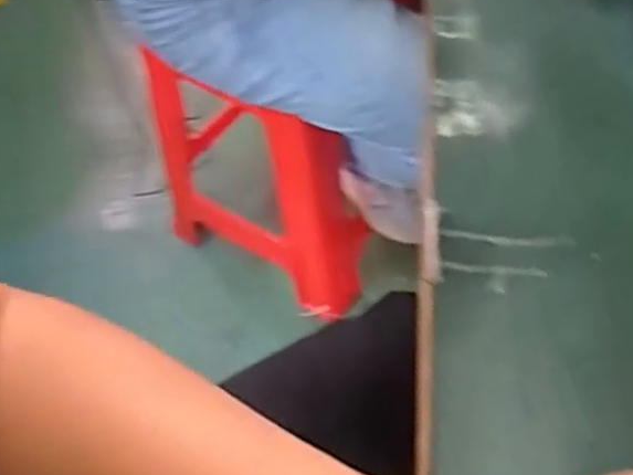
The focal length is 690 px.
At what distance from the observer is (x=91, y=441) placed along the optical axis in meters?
0.299

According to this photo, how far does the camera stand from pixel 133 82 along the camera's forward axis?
155.2 centimetres

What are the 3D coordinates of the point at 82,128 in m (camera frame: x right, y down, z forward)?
(-0.493, -0.240, 1.565)

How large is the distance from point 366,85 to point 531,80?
30.7cm

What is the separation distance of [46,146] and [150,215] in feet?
1.330

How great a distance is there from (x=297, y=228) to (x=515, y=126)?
672mm

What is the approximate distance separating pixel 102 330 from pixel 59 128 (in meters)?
1.336

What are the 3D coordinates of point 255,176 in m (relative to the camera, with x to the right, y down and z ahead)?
(-0.109, -0.119, 1.326)

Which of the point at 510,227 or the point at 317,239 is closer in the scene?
the point at 510,227

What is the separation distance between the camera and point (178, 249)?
1.292 meters

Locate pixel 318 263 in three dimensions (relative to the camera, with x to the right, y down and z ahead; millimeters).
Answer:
(7, 36, 1062)

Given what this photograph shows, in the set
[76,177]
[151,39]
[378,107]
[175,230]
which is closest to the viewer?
[378,107]

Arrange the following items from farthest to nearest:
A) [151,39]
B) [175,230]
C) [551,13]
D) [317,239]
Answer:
[175,230] > [317,239] > [151,39] > [551,13]

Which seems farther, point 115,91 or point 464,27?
point 115,91

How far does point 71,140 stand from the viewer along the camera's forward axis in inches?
61.62

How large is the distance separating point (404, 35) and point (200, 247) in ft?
2.297

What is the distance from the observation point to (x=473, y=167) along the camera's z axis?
0.361 m

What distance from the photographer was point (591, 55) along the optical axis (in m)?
0.410

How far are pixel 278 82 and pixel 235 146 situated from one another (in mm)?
612

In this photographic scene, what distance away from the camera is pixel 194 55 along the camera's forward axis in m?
0.755

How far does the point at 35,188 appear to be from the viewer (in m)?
1.550

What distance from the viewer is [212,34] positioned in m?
0.715
